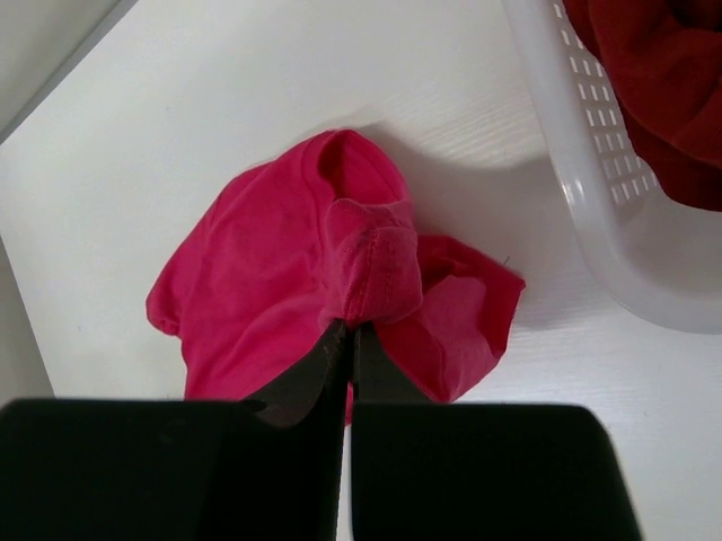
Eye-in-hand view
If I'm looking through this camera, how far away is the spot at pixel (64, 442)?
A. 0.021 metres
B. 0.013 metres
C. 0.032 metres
C. 0.032 metres

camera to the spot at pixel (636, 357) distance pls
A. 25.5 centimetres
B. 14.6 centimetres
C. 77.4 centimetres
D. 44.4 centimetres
A. 25.5 centimetres

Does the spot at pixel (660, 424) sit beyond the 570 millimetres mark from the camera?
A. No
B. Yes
A. No

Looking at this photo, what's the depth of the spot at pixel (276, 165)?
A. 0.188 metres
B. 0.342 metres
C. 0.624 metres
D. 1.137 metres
B. 0.342 metres

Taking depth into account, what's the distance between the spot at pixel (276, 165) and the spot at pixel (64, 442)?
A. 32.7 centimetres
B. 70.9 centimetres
A. 32.7 centimetres

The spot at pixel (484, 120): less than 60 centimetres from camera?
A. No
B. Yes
B. Yes

